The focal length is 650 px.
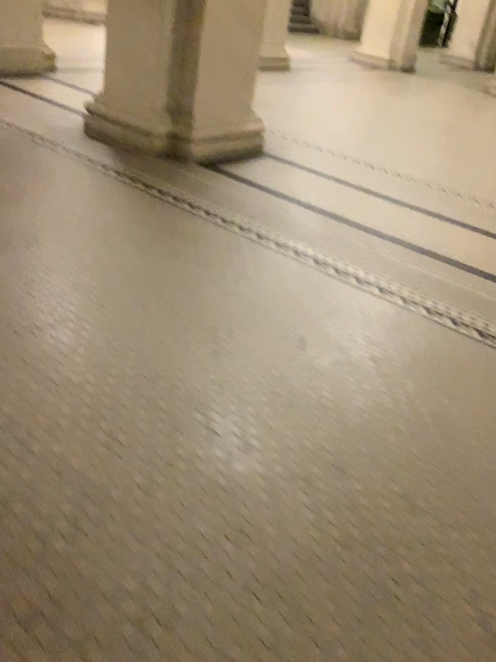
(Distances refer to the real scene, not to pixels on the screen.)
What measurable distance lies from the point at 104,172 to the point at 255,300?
5.64 ft

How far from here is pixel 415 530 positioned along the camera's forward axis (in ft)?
5.53

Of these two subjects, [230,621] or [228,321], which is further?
[228,321]

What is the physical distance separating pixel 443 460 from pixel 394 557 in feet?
1.53

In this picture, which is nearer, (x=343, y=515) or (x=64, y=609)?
(x=64, y=609)

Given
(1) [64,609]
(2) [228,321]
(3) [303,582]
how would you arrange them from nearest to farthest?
(1) [64,609] → (3) [303,582] → (2) [228,321]

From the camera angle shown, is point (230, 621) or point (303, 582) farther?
point (303, 582)

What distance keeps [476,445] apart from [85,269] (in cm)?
167

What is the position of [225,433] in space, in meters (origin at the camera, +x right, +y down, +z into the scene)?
(-0.07, 0.30, 1.90)

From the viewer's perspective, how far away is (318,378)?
2.25m

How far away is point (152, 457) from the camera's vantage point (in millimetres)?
1767

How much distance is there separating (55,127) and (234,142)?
125 centimetres

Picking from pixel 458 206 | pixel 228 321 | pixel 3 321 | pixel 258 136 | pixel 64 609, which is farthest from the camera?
pixel 258 136

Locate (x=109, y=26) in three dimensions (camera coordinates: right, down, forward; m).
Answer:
(-0.91, -1.99, 4.27)

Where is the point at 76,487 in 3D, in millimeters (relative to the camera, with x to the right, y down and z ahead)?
(-431, 395, 1627)

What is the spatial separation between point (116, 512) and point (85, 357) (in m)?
0.70

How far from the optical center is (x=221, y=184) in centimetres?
416

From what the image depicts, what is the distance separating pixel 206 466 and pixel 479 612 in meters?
0.76

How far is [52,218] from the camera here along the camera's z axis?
3.15 m

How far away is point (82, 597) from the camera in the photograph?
1.35 meters

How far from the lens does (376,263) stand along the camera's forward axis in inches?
131

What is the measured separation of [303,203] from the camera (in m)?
4.07

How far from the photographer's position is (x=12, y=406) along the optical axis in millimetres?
1862
